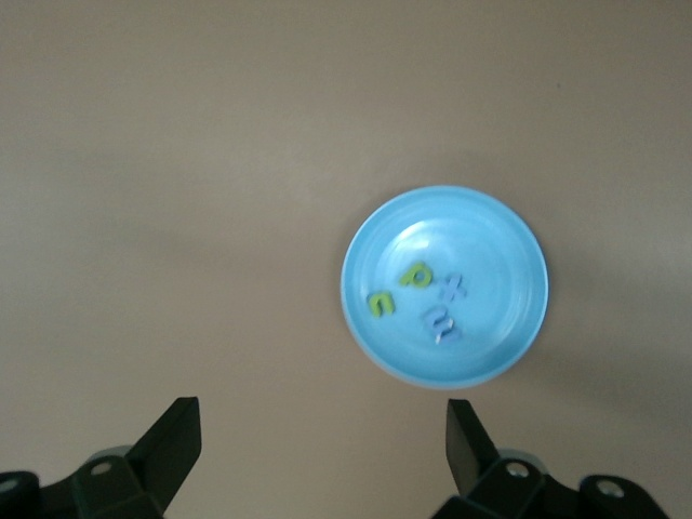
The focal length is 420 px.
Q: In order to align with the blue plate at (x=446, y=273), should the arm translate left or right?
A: Right, I think.
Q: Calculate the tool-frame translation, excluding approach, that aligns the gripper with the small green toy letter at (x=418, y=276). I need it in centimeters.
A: The gripper should go 8.2 centimeters right and 2.5 centimeters up.
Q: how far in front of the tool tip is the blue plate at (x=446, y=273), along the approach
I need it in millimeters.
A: Roughly 272 millimeters ahead of the tips.
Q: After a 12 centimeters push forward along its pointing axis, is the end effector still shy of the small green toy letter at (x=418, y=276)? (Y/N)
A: Y
